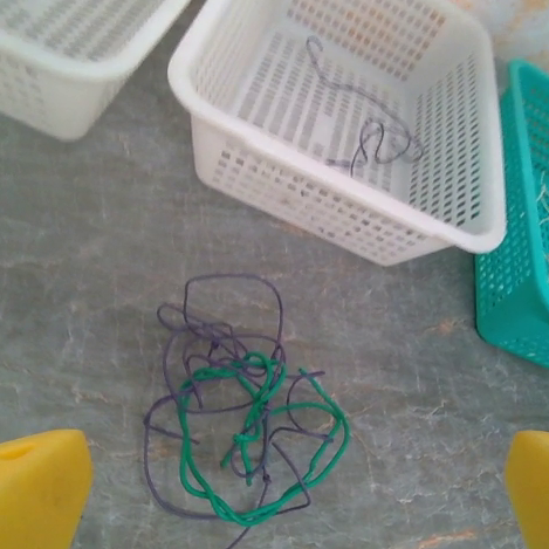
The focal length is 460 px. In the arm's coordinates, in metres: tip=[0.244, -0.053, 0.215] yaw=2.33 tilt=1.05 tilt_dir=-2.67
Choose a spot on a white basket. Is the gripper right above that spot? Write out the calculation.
White basket: pixel (272, 123)
Spot straight below the gripper: (144, 515)
Error right in the image ≈ 0.065 m
Error up in the image ≈ 0.338 m
Image right, in the arm's axes = (cos(yaw), sin(yaw)) = (cos(2.33), sin(2.33)) = (-0.688, 0.725)
Image up, in the arm's axes = (-sin(yaw), cos(yaw)) = (-0.725, -0.688)
Move = error right × image right + error up × image up = 0.065 × (-0.688, 0.725) + 0.338 × (-0.725, -0.688) = (-0.290, -0.185) m
Goal = tip + move = (0.244, -0.053) + (-0.290, -0.185) = (-0.046, -0.238) m
Length of the move = √((-0.290)² + (-0.185)²) = 0.344 m
Lined up (within 0.02 m)? 0.344 ≥ 0.02, so no
